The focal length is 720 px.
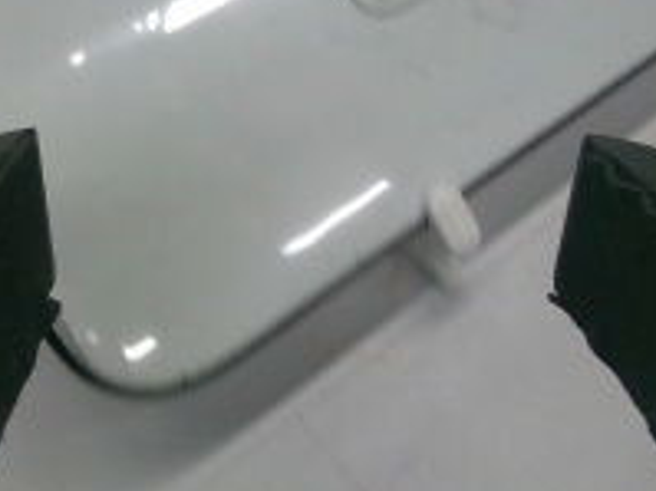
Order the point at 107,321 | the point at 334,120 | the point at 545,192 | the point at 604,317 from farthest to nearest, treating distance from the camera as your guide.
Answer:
the point at 545,192 → the point at 334,120 → the point at 107,321 → the point at 604,317

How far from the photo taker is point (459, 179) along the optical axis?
0.745ft

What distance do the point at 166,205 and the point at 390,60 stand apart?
0.082m

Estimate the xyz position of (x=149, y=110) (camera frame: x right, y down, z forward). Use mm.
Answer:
(-46, -35, 181)

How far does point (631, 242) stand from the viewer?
95 millimetres

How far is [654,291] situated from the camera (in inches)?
3.59

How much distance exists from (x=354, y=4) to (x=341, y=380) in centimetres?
11.3

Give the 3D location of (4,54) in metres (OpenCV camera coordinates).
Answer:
(-0.077, -0.046, 0.164)

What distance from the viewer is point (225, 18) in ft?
0.627

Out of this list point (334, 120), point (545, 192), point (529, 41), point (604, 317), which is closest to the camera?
point (604, 317)

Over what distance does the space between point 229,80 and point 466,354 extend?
0.113m

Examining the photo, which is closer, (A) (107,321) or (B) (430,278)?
(A) (107,321)

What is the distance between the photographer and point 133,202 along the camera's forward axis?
179mm

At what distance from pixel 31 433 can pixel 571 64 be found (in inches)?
8.34

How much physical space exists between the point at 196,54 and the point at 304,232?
0.057 meters

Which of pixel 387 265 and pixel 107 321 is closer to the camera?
pixel 107 321

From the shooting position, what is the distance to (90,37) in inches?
6.85

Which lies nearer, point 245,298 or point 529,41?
point 245,298

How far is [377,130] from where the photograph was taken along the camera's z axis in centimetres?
21.4

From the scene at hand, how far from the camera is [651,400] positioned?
0.303ft

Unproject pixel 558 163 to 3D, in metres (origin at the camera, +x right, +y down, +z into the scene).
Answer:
(0.086, -0.031, 0.279)

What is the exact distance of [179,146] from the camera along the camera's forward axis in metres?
0.185
